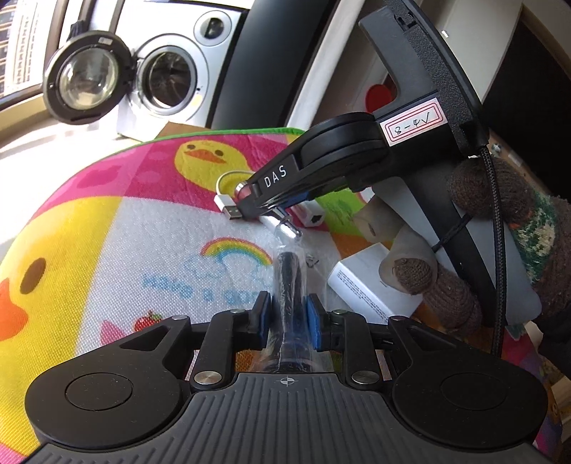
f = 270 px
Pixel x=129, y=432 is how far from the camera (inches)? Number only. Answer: 1.4
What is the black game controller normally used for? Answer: Playing video games
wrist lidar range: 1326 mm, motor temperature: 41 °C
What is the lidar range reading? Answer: 1326 mm
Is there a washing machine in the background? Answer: Yes, there is.
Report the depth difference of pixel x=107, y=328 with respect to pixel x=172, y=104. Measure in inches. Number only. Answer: -43.1
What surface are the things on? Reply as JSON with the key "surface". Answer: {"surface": "colorful patterned fabric"}
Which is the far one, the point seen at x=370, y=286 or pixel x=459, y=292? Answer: point seen at x=370, y=286
